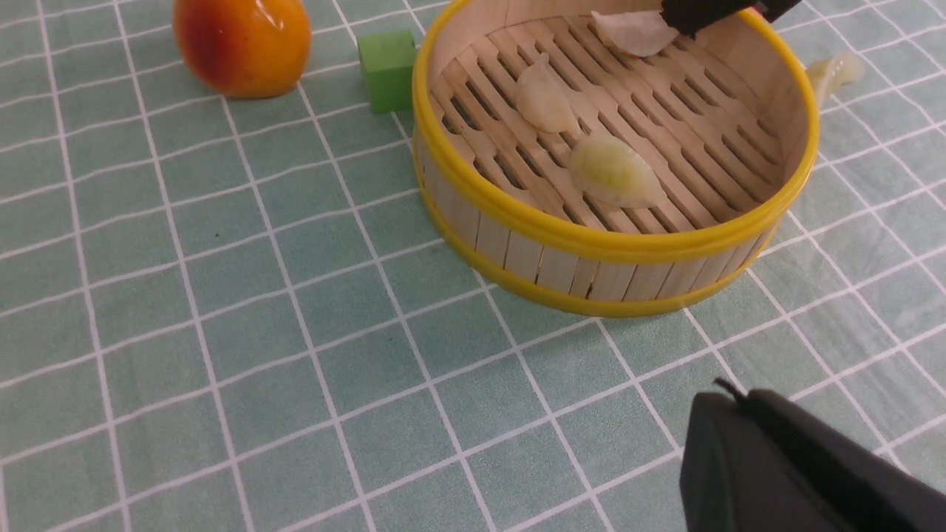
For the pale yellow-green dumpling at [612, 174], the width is 0.030 m.
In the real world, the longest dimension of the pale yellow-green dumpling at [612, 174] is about 0.056 m.
